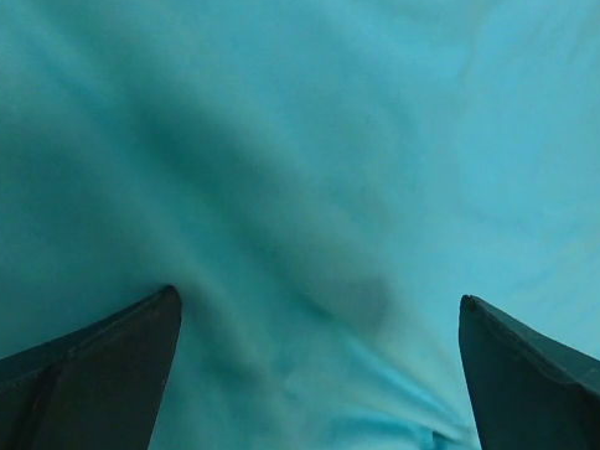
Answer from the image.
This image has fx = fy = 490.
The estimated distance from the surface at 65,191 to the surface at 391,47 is 0.120m.
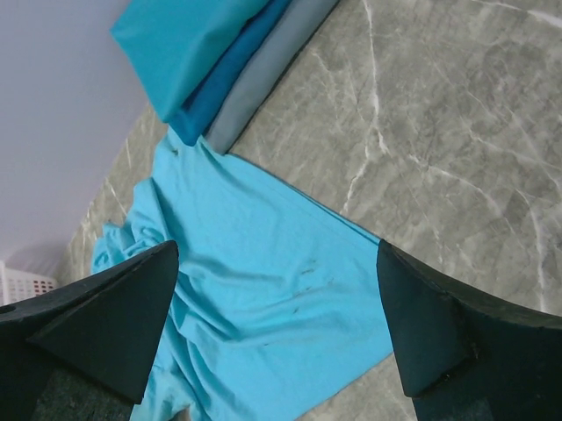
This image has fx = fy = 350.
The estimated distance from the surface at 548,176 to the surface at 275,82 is 0.275m.
